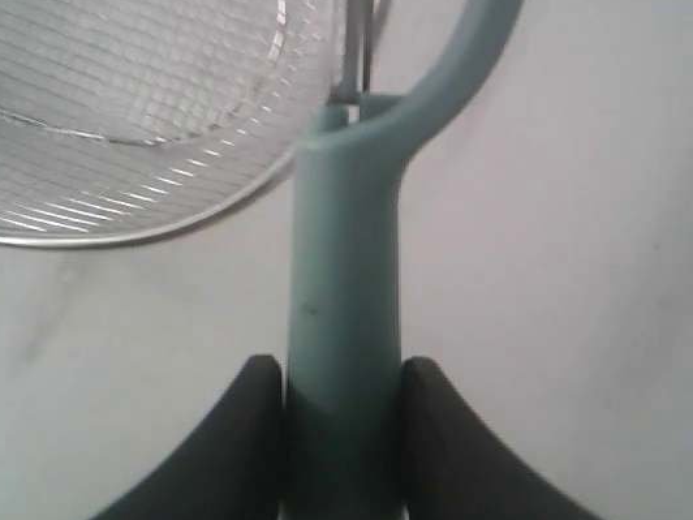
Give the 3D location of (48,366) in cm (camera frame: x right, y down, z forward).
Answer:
(-13.1, 4.7, 28.5)

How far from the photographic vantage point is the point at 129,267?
0.280m

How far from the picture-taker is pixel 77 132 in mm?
279

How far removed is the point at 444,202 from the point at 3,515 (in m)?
0.237

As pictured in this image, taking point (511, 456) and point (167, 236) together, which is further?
point (167, 236)

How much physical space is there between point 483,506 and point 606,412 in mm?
203

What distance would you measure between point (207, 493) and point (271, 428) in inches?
1.02

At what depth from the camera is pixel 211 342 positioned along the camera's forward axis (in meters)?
0.275

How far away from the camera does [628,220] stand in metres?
0.250

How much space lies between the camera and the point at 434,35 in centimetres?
25.9

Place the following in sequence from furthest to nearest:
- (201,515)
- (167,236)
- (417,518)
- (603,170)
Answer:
(167,236)
(603,170)
(417,518)
(201,515)

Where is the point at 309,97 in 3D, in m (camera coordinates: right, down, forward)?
(-0.015, -0.068, 0.264)

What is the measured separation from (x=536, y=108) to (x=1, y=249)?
0.782 ft

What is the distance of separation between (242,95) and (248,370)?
0.599ft

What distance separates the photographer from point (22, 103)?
0.283 meters

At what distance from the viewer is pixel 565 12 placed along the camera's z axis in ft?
0.825

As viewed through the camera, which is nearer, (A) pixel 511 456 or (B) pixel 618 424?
(A) pixel 511 456

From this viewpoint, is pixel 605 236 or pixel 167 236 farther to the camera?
pixel 167 236

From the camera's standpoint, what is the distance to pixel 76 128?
11.00 inches

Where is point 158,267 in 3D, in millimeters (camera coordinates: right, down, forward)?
(-82, 3, 278)

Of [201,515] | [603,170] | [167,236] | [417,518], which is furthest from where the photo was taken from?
[167,236]

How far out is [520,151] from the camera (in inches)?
10.05

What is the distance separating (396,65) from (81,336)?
0.587ft
